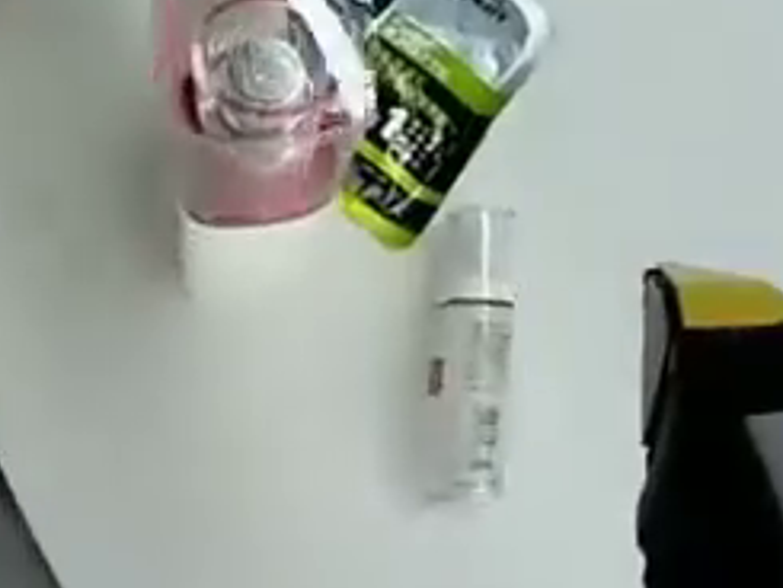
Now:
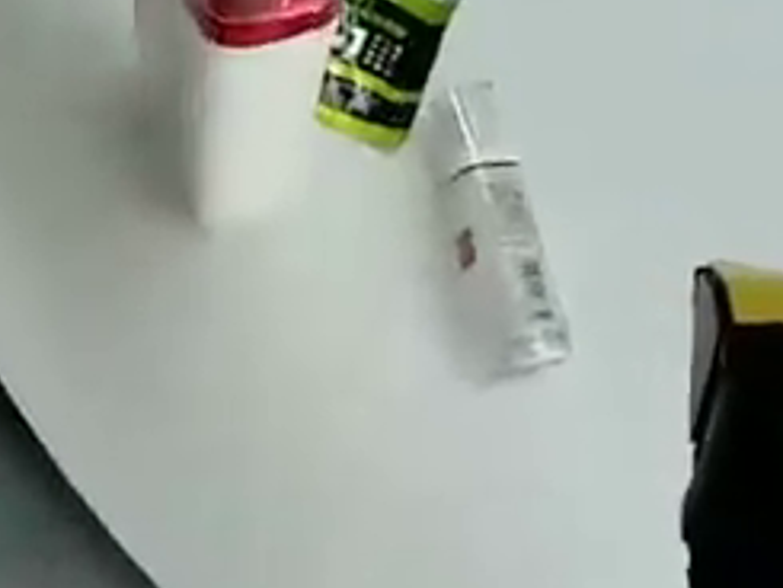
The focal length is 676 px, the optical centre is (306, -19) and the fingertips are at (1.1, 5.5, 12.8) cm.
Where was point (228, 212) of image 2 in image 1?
[219, 290]
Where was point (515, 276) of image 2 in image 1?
[472, 423]
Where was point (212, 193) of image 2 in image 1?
[201, 278]
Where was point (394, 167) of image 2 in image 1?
[397, 268]
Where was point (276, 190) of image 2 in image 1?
[269, 282]
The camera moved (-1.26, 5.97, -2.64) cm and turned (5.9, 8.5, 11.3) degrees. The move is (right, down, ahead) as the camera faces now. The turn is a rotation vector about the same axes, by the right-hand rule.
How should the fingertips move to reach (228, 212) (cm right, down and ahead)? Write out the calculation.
Same point in image 1: (219, 290)
Lens distortion: too large to triangulate
Depth by eye ≈ 24.1 cm
Right of the camera ≈ -2.9 cm
Down from the camera ≈ 8.6 cm
Offset = (right, down, depth) − fingertips = (-2.9, 8.6, 24.1) − (1.1, 5.5, 12.8) = (-4.0, 3.1, 11.3) cm
Would the fingertips close on that exact spot? no
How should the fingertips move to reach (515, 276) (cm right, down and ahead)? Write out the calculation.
Same point in image 1: (472, 423)
Lens distortion: too large to triangulate
Depth by eye ≈ 21.7 cm
Right of the camera ≈ 7.5 cm
Down from the camera ≈ 10.6 cm
Offset = (right, down, depth) − fingertips = (7.5, 10.6, 21.7) − (1.1, 5.5, 12.8) = (6.4, 5.1, 8.9) cm
Would the fingertips close on that exact spot? no
